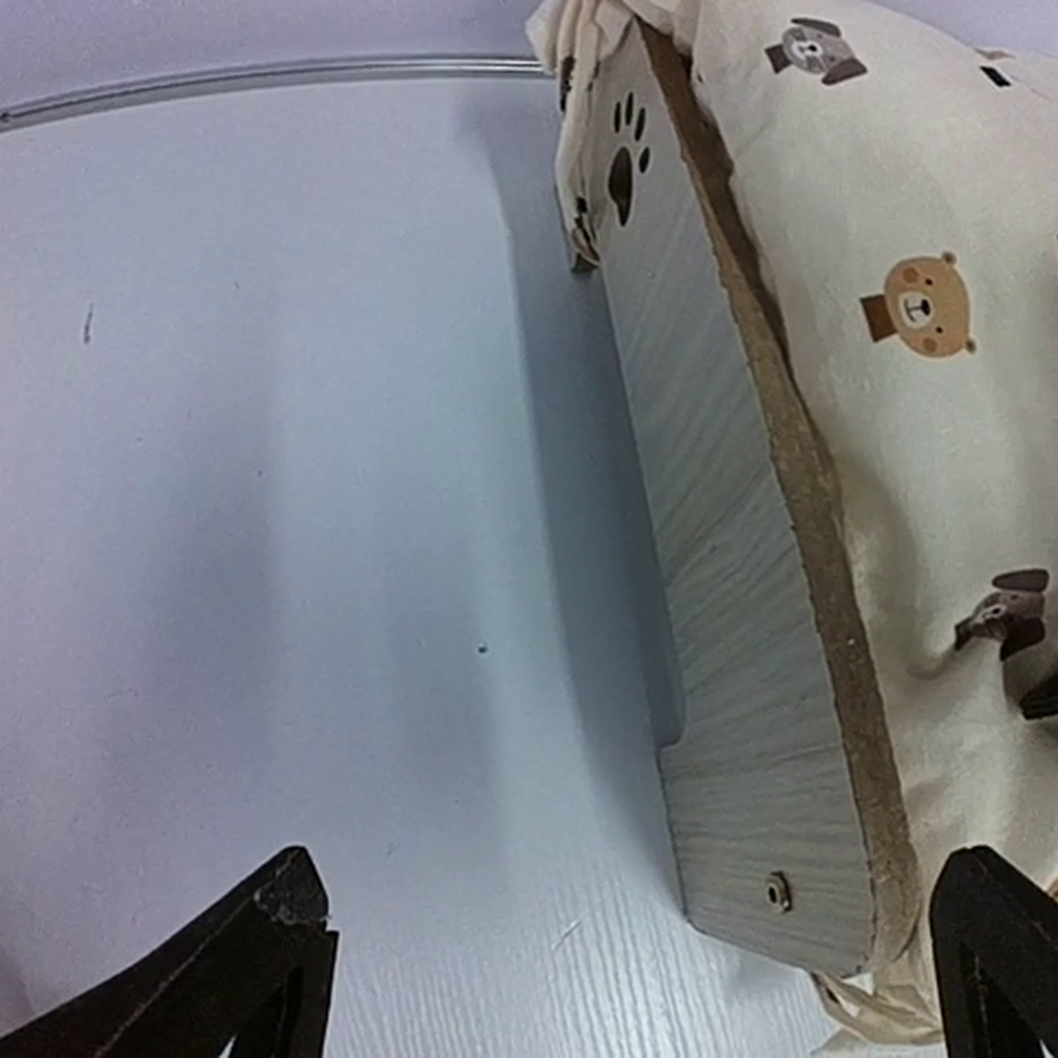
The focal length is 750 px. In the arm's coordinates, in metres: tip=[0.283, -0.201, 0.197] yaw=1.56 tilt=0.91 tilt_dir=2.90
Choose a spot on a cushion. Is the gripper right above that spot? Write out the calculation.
Cushion: pixel (1017, 375)
Where the gripper would land: (495, 862)
Offset right in the image ~ 0.098 m
Offset up in the image ~ 0.111 m
Image right, in the arm's axes = (cos(yaw), sin(yaw)) = (cos(1.56), sin(1.56)) = (0.011, 1.000)
Image up, in the arm's axes = (-sin(yaw), cos(yaw)) = (-1.000, 0.011)
Move = offset right * image right + offset up * image up = 0.098 * (0.011, 1.000) + 0.111 * (-1.000, 0.011) = (-0.110, 0.099) m
Goal = tip + move = (0.283, -0.201) + (-0.110, 0.099) = (0.173, -0.102) m
Distance to move = sqrt((-0.110)**2 + 0.099**2) = 0.148 m
Lined up (within 0.02 m)? 0.148 >= 0.02, so no
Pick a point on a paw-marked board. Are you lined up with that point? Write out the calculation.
Paw-marked board: pixel (719, 640)
Where the gripper would land: (495, 862)
Offset right in the image ~ 0.054 m
Offset up in the image ~ 0.070 m
Image right, in the arm's axes = (cos(yaw), sin(yaw)) = (cos(1.56), sin(1.56)) = (0.011, 1.000)
Image up, in the arm's axes = (-sin(yaw), cos(yaw)) = (-1.000, 0.011)
Move = offset right * image right + offset up * image up = 0.054 * (0.011, 1.000) + 0.070 * (-1.000, 0.011) = (-0.069, 0.055) m
Goal = tip + move = (0.283, -0.201) + (-0.069, 0.055) = (0.214, -0.146) m
Distance to move = sqrt((-0.069)**2 + 0.055**2) = 0.088 m
Lined up (within 0.02 m)? 0.088 >= 0.02, so no
